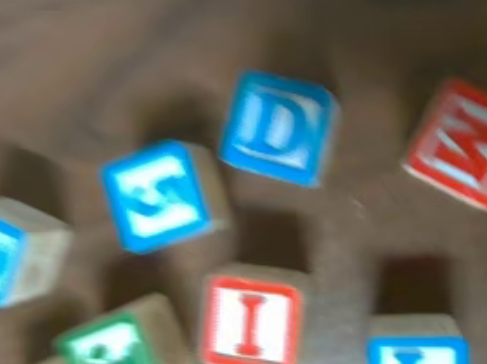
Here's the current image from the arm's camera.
**Question:** Which horizontal direction in the frame leads the blue-lettered block near (x=274, y=144) to the red-bordered cube near (x=475, y=139)?
**Answer:** right

**Question:** Based on the photo, is the blue-lettered block near (x=274, y=144) too wide to grip with fingers that open to 81 millimeters? Reply YES or NO.
**Answer:** NO

